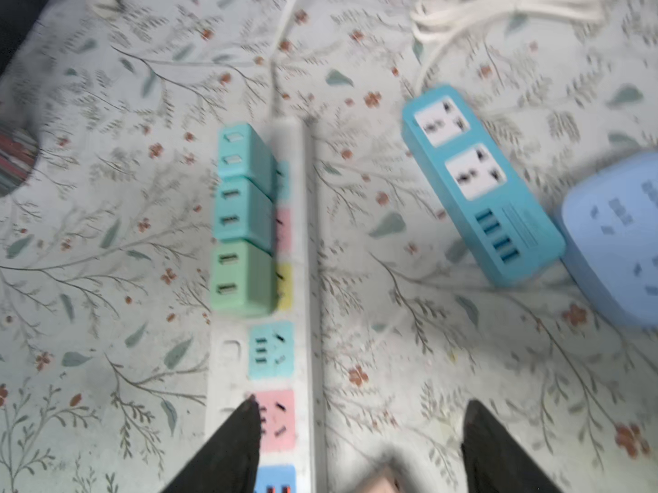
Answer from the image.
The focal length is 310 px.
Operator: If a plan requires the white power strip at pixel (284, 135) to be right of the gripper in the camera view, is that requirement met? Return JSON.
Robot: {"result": "no"}
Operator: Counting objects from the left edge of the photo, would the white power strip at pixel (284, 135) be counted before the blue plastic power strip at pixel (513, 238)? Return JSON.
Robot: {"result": "yes"}
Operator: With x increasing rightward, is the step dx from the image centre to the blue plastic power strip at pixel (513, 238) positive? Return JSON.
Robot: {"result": "yes"}
